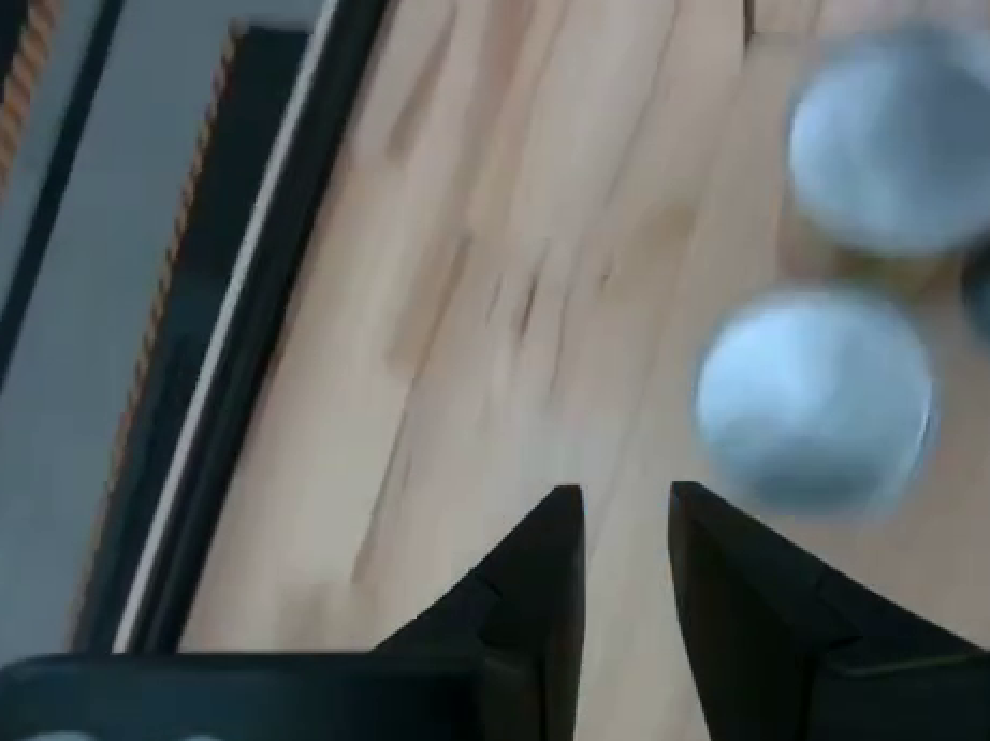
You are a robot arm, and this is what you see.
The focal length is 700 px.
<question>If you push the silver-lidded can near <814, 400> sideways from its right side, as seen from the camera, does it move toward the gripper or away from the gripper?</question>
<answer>toward the gripper</answer>
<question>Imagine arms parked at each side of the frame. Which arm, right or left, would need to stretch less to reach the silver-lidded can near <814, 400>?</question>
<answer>right</answer>
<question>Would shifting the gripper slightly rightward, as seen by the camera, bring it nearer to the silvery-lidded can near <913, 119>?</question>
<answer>yes</answer>
